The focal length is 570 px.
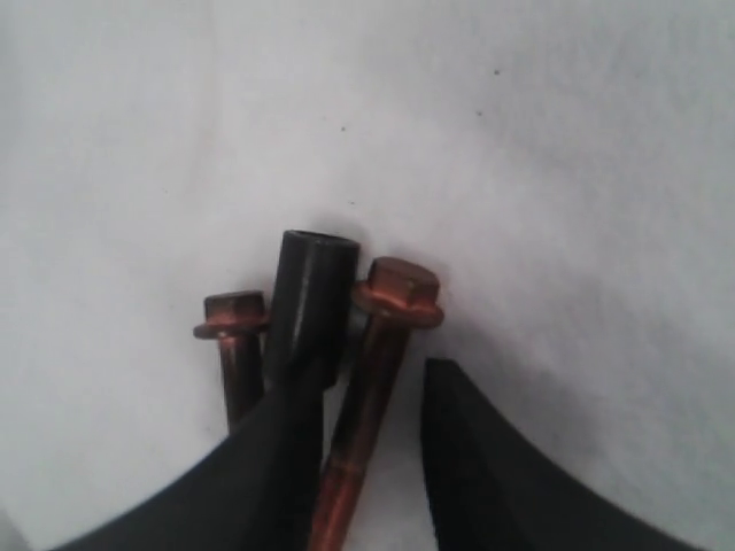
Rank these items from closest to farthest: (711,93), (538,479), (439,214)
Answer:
(538,479)
(711,93)
(439,214)

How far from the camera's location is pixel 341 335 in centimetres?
11.7

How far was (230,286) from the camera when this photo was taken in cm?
14.7

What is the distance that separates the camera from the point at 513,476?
0.07 metres

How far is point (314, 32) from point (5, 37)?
0.12 m

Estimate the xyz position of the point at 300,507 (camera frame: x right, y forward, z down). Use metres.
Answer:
(-0.011, 0.089, 0.040)

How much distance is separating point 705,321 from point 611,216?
24 mm

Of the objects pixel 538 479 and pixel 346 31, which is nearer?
pixel 538 479

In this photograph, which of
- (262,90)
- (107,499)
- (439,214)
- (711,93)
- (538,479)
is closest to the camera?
(538,479)

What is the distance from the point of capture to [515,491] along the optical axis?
7.1 cm

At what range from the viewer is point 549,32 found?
11.3 cm

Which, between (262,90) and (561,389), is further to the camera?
(262,90)

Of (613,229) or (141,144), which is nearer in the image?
(613,229)

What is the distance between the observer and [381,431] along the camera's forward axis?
122 millimetres

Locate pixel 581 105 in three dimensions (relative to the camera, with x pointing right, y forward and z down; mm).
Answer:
(41, 110, -28)

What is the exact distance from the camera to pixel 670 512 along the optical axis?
0.337 feet

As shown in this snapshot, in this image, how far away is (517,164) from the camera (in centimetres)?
11.5

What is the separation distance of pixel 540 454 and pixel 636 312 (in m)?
0.04

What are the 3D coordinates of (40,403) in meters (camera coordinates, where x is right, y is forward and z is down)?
(-0.102, 0.178, 0.047)

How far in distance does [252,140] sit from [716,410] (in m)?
0.12

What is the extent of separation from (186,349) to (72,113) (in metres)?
0.08

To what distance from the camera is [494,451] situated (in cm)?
8.1
